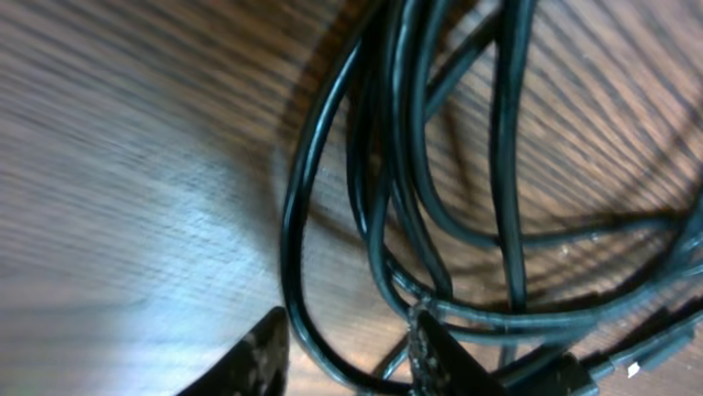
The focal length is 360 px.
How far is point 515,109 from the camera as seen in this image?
77 mm

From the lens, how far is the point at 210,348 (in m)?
0.12

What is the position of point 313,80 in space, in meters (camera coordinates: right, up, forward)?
(-0.008, 0.023, 0.070)

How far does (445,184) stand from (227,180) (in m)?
0.05

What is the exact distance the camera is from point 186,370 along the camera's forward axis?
0.12 metres

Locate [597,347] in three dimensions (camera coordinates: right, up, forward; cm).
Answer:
(10.1, -6.1, 14.6)

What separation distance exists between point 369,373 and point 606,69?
0.12 metres

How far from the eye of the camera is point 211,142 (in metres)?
0.07

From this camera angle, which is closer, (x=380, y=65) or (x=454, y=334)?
(x=380, y=65)

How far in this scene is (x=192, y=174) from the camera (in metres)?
0.08

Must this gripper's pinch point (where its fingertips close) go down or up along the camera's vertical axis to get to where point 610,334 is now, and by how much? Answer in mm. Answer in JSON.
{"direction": "down", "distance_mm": 21}

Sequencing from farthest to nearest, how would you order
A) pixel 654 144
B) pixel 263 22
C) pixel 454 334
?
pixel 454 334 → pixel 654 144 → pixel 263 22

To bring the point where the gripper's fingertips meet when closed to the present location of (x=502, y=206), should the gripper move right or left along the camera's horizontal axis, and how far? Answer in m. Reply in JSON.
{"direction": "right", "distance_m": 0.039}

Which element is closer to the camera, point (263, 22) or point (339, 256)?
point (263, 22)

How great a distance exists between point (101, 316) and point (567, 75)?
13.5cm

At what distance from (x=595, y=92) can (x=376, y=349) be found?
0.10m

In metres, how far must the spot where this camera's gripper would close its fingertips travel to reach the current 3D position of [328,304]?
0.02

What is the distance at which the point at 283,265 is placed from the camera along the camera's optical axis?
0.09 m

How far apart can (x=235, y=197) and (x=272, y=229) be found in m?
0.01

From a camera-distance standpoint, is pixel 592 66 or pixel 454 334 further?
pixel 454 334

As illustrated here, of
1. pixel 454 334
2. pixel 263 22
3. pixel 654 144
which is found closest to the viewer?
pixel 263 22

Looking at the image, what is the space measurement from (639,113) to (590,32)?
27mm

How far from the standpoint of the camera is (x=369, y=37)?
66 mm

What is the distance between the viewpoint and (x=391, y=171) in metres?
0.08

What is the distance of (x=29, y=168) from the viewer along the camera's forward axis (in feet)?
0.24

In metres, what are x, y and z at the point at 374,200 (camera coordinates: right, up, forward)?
(0.005, 0.000, 0.084)

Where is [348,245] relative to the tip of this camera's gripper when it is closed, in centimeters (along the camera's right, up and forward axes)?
(0.0, 2.1, 0.1)
